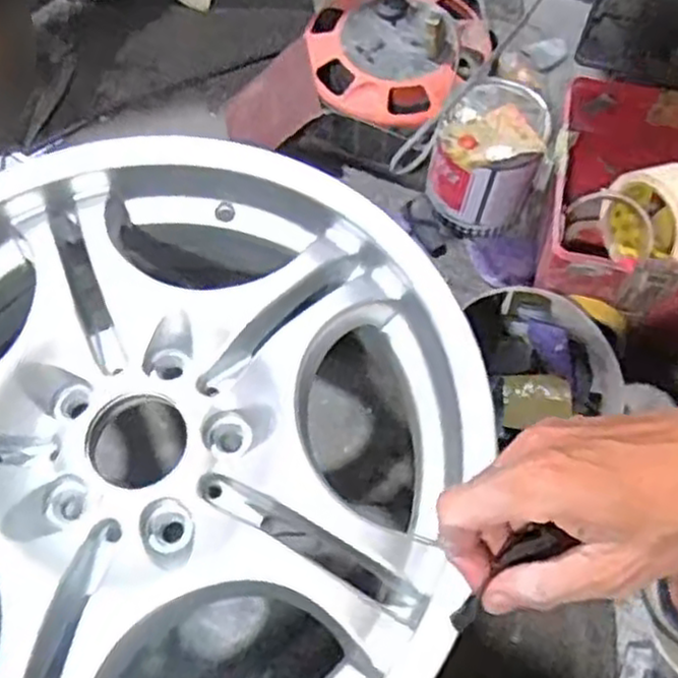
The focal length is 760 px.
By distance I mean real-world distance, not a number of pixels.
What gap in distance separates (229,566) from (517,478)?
202 millimetres

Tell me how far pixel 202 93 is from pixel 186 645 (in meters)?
0.56

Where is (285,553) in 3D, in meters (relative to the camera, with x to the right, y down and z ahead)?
(-0.032, 0.128, 0.468)

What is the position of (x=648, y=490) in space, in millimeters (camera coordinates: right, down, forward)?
(131, 64, 332)

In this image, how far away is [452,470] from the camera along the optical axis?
504mm

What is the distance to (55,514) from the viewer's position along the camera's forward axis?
50.8 cm

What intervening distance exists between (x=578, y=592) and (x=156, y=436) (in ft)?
1.45

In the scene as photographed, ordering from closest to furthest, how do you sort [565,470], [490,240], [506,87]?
[565,470]
[506,87]
[490,240]

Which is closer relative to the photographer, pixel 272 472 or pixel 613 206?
pixel 272 472

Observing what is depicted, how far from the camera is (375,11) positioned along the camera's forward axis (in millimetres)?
766

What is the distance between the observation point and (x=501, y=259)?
0.77 meters

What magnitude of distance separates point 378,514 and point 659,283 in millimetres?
301

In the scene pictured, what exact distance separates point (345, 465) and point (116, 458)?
7.89 inches

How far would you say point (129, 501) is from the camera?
50.2 cm

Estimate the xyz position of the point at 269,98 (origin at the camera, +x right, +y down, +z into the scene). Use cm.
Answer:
(-7.1, -24.8, 77.1)

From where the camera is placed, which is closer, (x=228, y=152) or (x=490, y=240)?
(x=228, y=152)

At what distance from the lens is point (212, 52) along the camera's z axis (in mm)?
847

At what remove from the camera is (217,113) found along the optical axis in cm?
82.5

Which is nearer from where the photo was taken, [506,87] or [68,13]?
[506,87]

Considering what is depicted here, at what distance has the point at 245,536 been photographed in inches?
18.72

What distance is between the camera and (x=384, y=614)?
0.47 metres

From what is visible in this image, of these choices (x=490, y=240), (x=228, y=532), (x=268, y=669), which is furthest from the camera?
(x=490, y=240)

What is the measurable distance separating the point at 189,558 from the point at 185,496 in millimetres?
40
